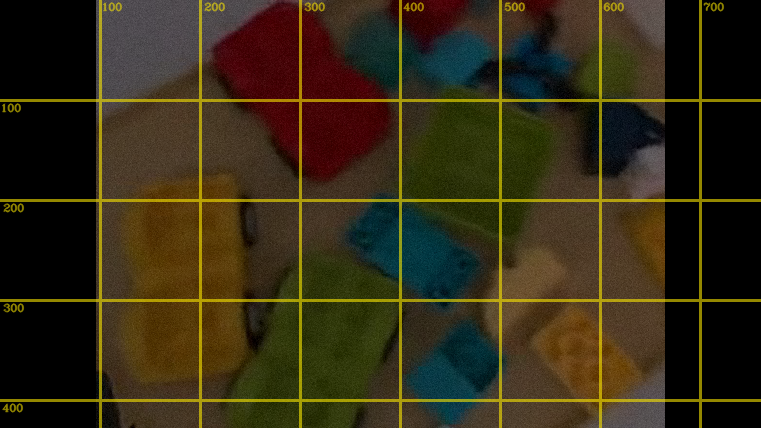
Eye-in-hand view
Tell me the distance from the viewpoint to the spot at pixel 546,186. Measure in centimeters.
40.2
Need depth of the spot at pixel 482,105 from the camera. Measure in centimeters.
37.0
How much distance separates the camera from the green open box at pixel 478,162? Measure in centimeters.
38.3
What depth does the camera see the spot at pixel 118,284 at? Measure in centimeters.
40.0
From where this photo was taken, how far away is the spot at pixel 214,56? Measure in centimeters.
40.0
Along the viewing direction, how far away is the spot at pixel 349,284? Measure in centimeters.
37.3
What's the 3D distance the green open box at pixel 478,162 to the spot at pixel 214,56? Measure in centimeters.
14.8
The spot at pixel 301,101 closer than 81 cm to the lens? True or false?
True.
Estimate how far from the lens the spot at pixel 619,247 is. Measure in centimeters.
39.4
